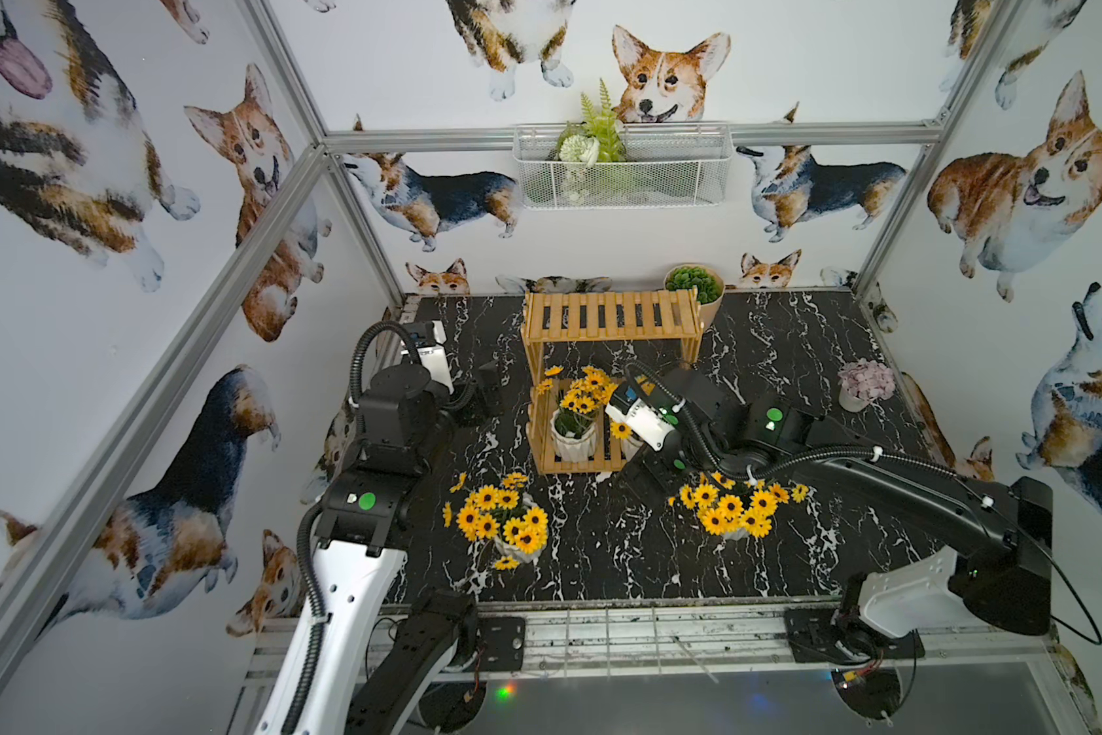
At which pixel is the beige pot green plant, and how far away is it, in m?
(709, 285), 1.113 m
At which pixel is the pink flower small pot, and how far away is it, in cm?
(864, 381), 95.1 cm
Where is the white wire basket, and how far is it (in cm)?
(692, 163), 85.8 cm
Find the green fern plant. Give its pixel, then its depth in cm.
(597, 137), 83.5 cm
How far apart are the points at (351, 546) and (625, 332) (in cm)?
48.4
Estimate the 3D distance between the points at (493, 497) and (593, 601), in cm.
24.7
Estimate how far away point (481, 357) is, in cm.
112.1
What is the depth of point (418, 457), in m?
0.505
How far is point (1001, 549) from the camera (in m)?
0.412
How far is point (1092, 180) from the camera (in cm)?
69.3
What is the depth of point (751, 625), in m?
0.774
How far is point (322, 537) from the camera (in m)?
0.436
